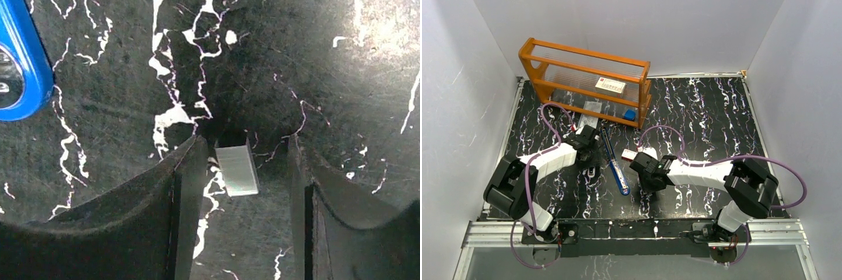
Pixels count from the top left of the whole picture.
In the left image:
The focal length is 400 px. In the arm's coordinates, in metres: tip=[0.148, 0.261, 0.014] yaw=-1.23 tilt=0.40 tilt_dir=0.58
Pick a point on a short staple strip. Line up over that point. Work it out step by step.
Short staple strip: at (236, 169)
Where the gripper would land: (244, 144)
Offset right in the image ~ -0.002 m
Offset up in the image ~ -0.010 m
Image right, in the arm's axes = (cos(yaw), sin(yaw)) = (cos(-1.23), sin(-1.23)) = (0.334, -0.942)
Image up, in the arm's axes = (-sin(yaw), cos(yaw)) = (0.942, 0.334)
Move = offset right * image right + offset up * image up = -0.002 * (0.334, -0.942) + (-0.010) * (0.942, 0.334) = (-0.010, -0.001) m
Target = tip + move = (0.148, 0.261) + (-0.010, -0.001) = (0.138, 0.260) m
Distance to move = sqrt((-0.010)**2 + (-0.001)**2) = 0.010 m
Lined up already (within 0.02 m)? 0.010 < 0.02, so yes
